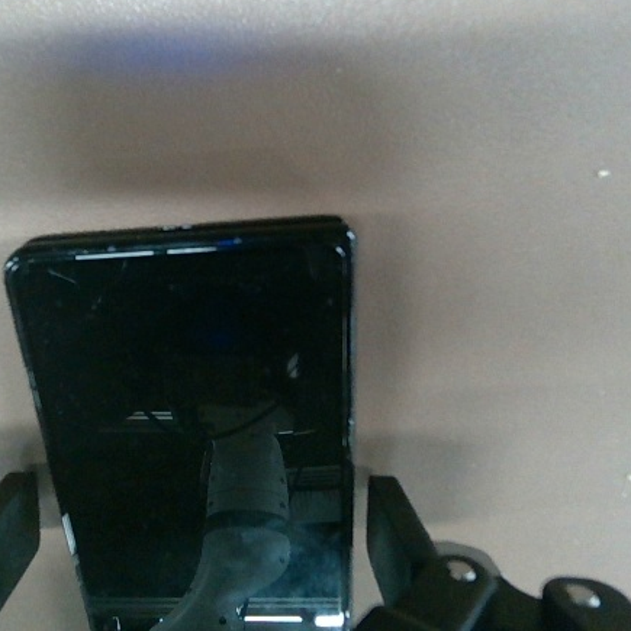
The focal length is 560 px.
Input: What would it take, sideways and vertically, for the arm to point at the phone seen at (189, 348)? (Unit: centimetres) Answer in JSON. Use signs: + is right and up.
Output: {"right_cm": -0.2, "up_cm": 5.1}
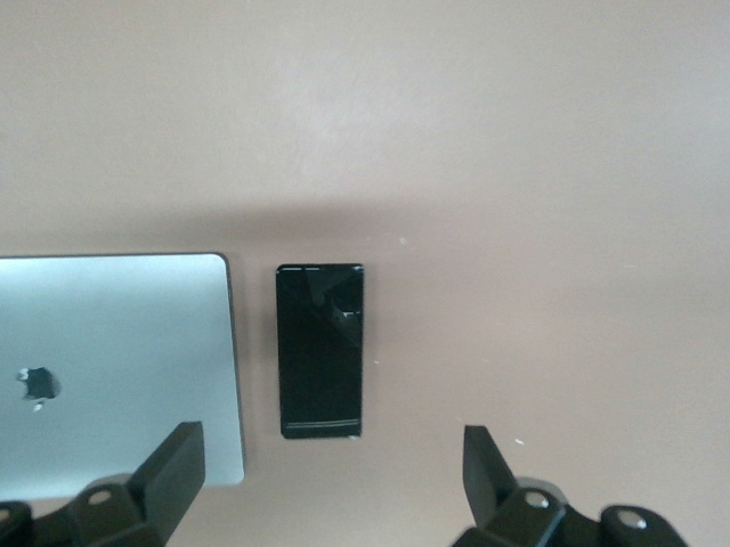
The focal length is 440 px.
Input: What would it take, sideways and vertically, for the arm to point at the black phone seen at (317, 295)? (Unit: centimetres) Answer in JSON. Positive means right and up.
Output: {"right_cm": -2.9, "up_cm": 2.0}
